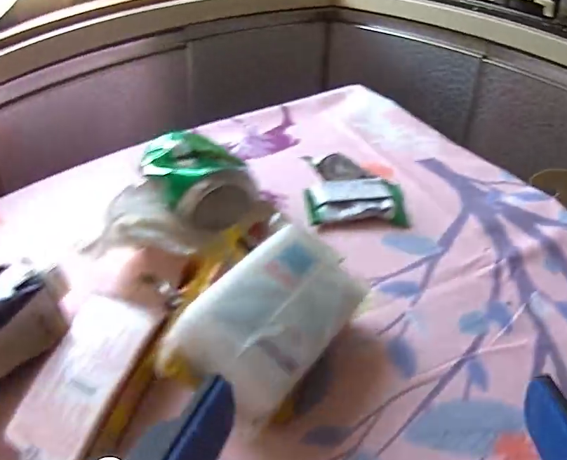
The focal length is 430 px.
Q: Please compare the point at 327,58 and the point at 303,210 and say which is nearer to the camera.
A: Of the point at 327,58 and the point at 303,210, the shallower in depth is the point at 303,210.
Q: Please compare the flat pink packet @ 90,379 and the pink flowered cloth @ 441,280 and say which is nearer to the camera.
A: Of the flat pink packet @ 90,379 and the pink flowered cloth @ 441,280, the shallower in depth is the flat pink packet.
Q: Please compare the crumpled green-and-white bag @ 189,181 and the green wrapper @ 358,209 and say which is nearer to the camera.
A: Of the crumpled green-and-white bag @ 189,181 and the green wrapper @ 358,209, the shallower in depth is the crumpled green-and-white bag.
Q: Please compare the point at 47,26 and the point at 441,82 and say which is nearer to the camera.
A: Of the point at 47,26 and the point at 441,82, the shallower in depth is the point at 47,26.
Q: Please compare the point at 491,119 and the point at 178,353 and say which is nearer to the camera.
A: Of the point at 491,119 and the point at 178,353, the shallower in depth is the point at 178,353.
